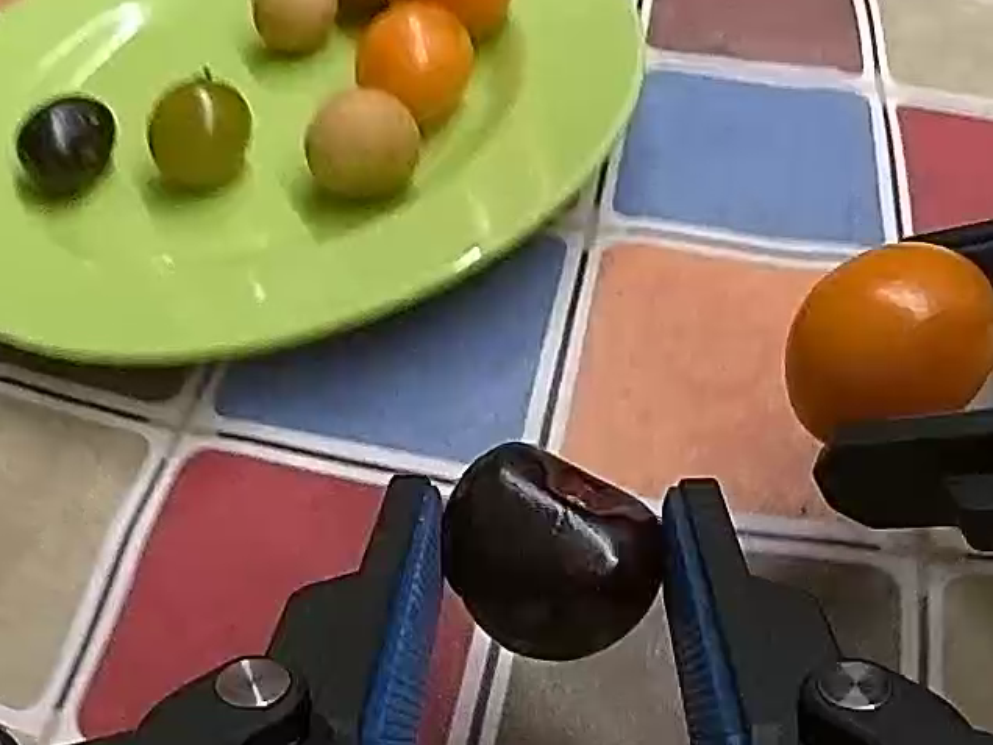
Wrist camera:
| true distance the green plate at pixel (133,267) to the dark fruit at pixel (548,556) (mm) | 147 |
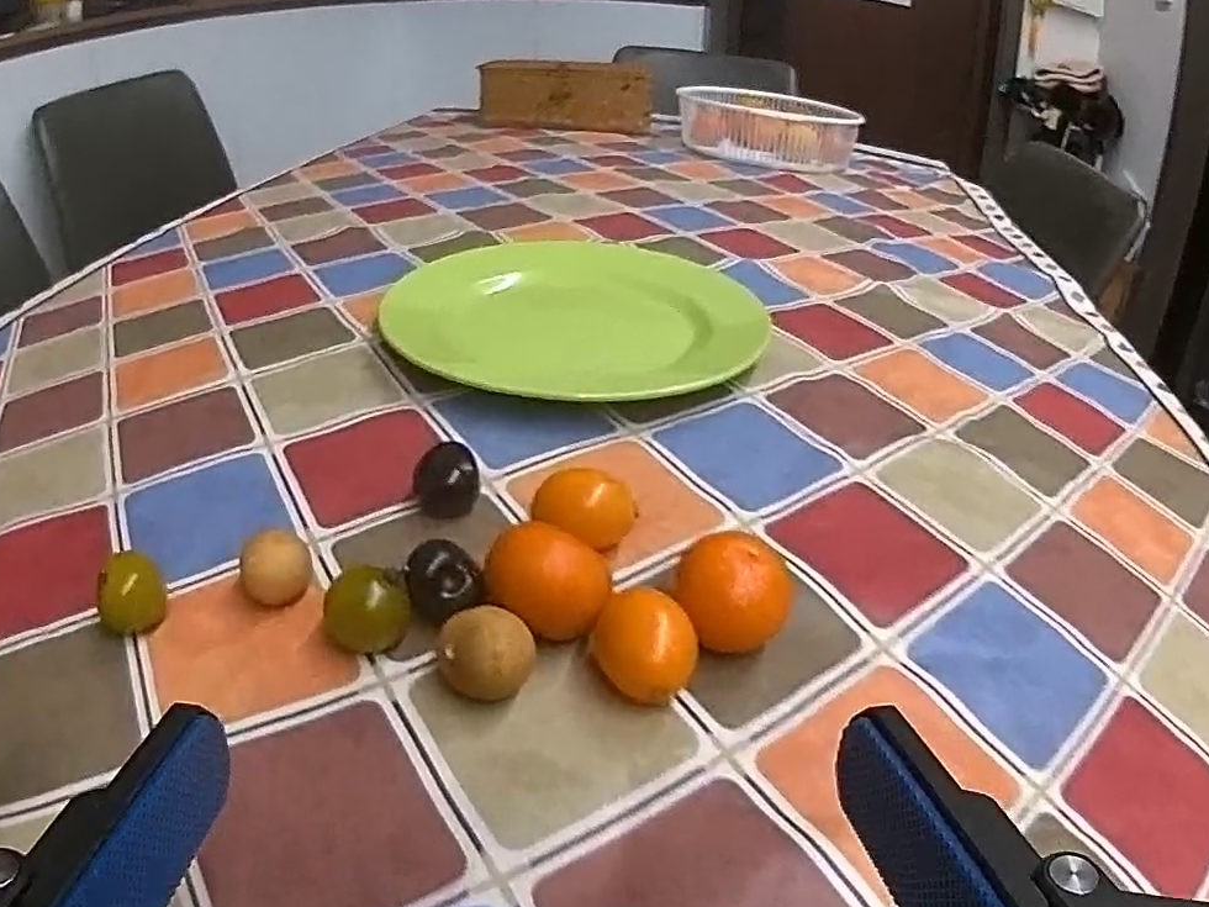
| true distance the green plate at pixel (580,322) to the tan round fruit at pixel (484,650) (mm) | 269 |
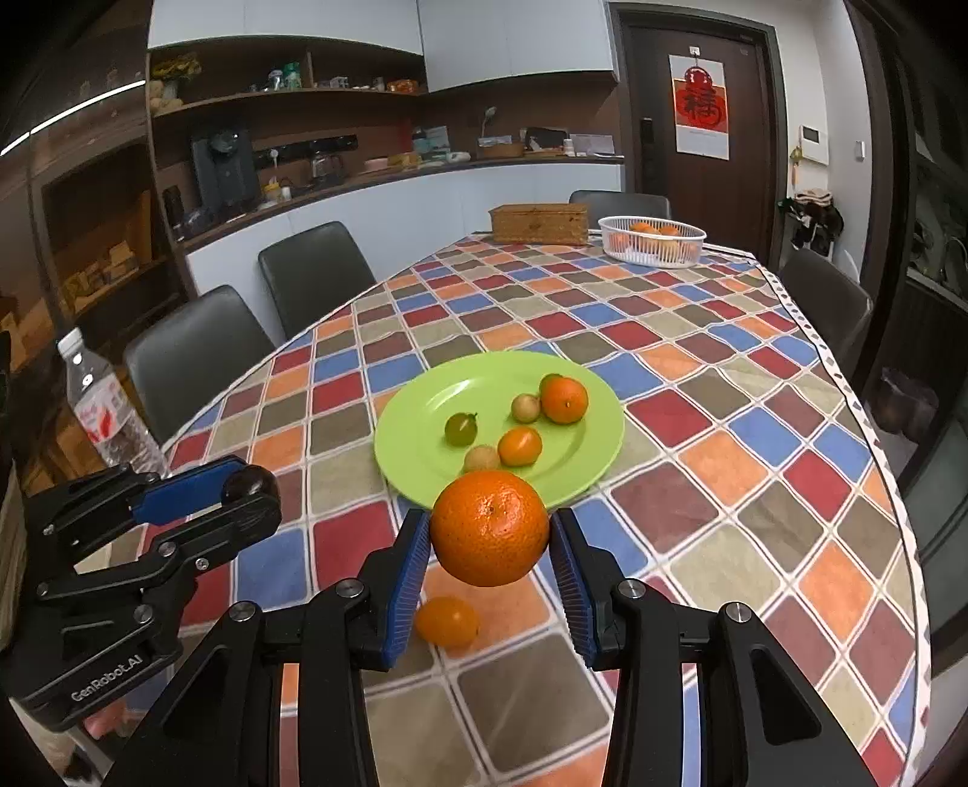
| true distance the woven box at pixel (562,222) to the orange tomato at pixel (519,447) (mm) | 781 |
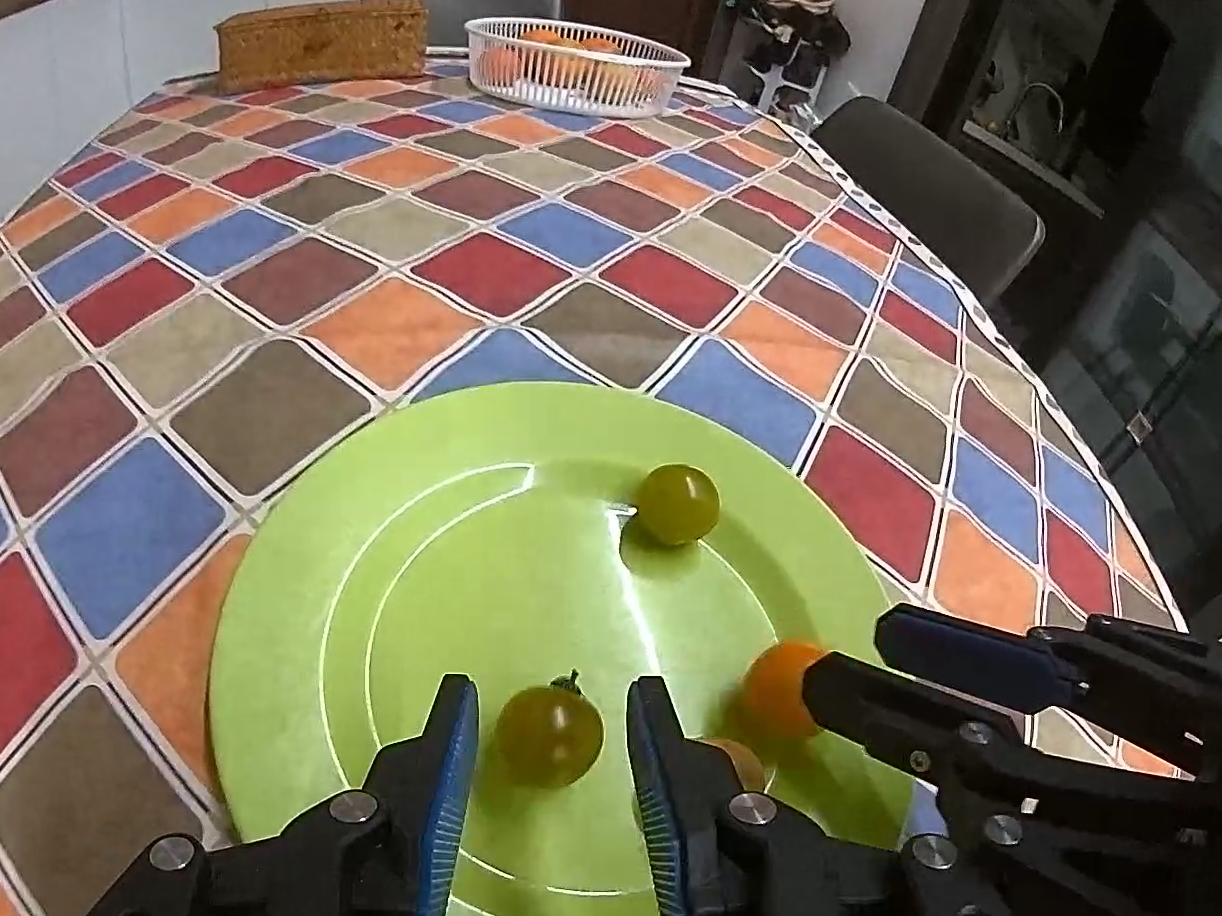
| true distance the green plate at pixel (467,537) to the brown round fruit at pixel (550,731) (mm) | 79 |
